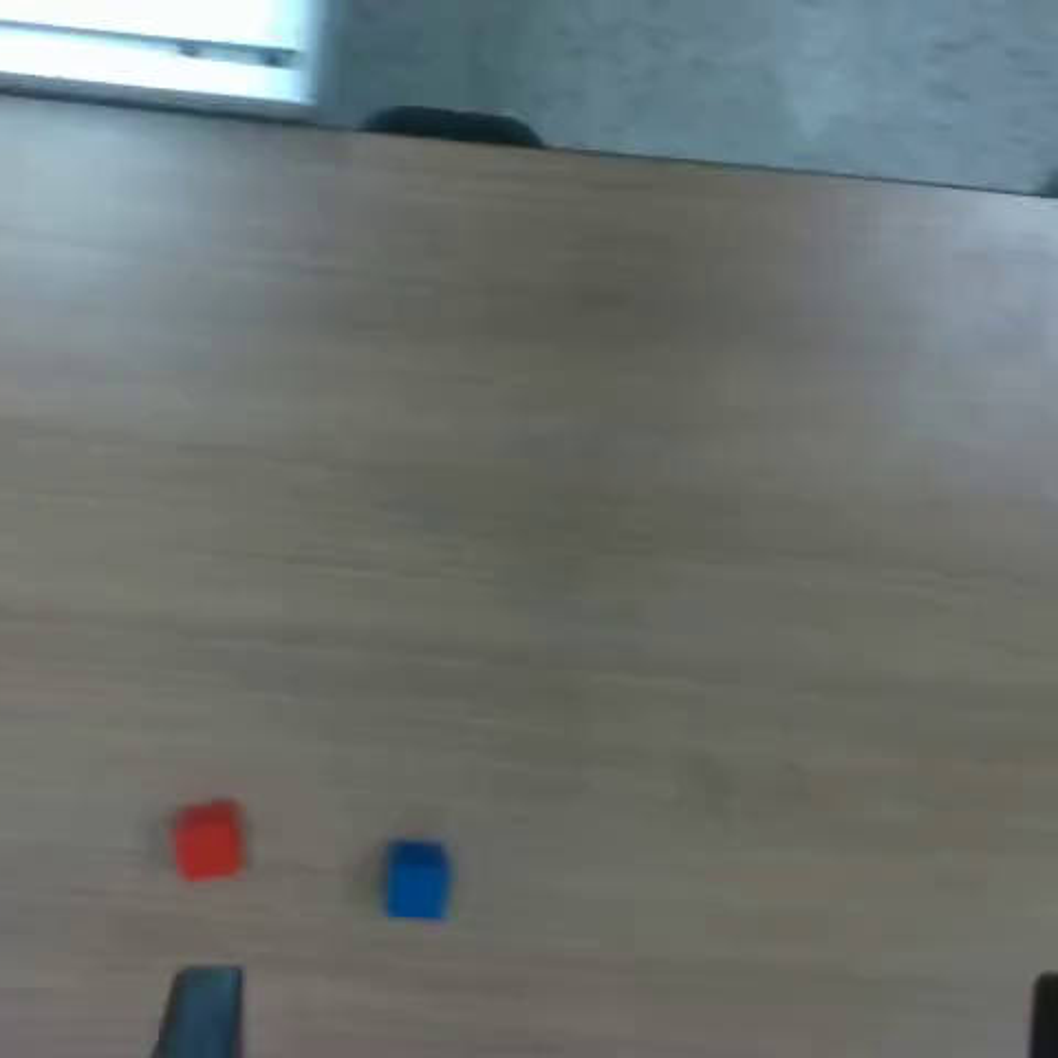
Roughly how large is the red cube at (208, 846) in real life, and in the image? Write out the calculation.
Physical size ≈ 3.3 cm
Edge pixels: (202, 806), (213, 877)
Size in pixels = √((213 - 202)² + (877 - 806)²) = 72 px
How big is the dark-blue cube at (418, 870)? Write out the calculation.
Physical size ≈ 3.3 cm
Edge pixels: (418, 843), (418, 918)
Size in pixels = 918 - 843 = 75 px
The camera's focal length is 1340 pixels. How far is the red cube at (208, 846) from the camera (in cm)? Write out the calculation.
Depth = focal length · physical size / size in pixels = 1340 · 3.3 / 72 = 61.4 cm
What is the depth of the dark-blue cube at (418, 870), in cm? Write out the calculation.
Depth = focal length · physical size / size in pixels = 1340 · 3.3 / 75 = 59.0 cm
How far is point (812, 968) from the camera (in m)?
0.634
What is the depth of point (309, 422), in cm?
57.4
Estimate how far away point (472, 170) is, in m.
0.553
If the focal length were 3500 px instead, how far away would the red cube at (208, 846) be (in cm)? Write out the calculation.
Depth = focal length · physical size / size in pixels = 3500 · 3.3 / 72 = 160.4 cm
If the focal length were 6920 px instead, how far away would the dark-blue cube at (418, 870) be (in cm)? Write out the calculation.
Depth = focal length · physical size / size in pixels = 6920 · 3.3 / 75 = 304.5 cm
